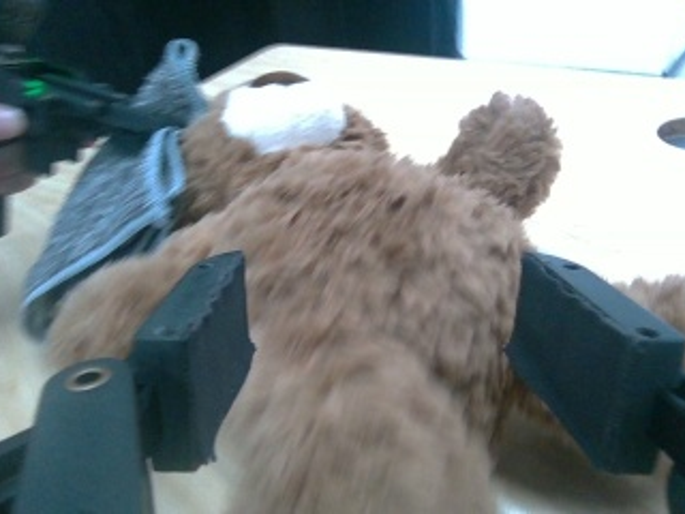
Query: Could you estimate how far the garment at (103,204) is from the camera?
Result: Roughly 26.1 cm from the viewpoint.
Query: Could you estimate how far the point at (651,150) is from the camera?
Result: Roughly 33.0 cm from the viewpoint.
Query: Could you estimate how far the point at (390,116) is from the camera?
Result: Roughly 44.5 cm from the viewpoint.
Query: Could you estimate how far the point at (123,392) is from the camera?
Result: Roughly 6.1 cm from the viewpoint.
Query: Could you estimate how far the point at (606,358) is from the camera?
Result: Roughly 7.2 cm from the viewpoint.
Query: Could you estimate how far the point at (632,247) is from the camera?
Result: Roughly 26.7 cm from the viewpoint.
